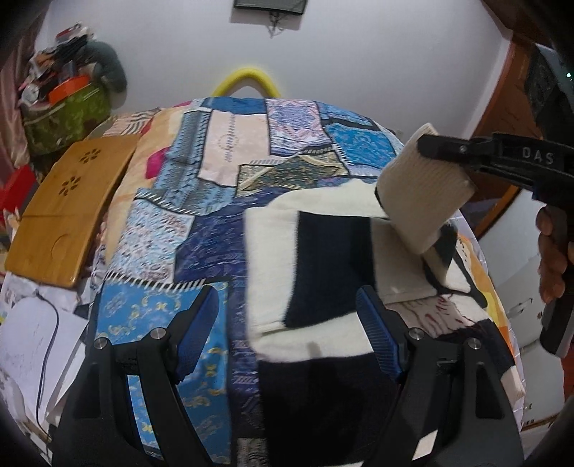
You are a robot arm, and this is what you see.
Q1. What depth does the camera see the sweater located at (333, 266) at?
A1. about 25.0 cm

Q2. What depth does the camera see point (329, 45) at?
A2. about 100.6 cm

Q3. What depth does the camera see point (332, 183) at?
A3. about 40.7 cm

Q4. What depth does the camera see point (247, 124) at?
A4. about 55.9 cm

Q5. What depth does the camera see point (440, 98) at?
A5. about 130.7 cm

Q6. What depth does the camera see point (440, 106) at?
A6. about 136.3 cm

